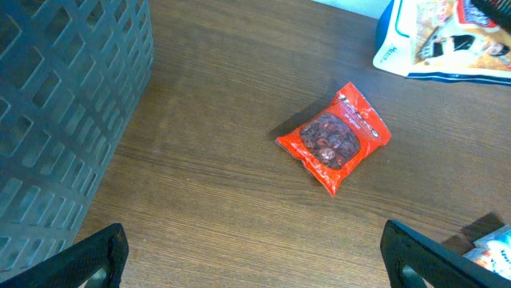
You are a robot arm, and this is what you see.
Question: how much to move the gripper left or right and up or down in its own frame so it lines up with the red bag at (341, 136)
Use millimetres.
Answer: right 127 mm, then down 86 mm

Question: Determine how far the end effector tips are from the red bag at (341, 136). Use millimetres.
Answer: 321 mm

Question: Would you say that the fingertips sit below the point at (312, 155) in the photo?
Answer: yes

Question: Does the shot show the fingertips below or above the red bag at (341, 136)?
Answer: below

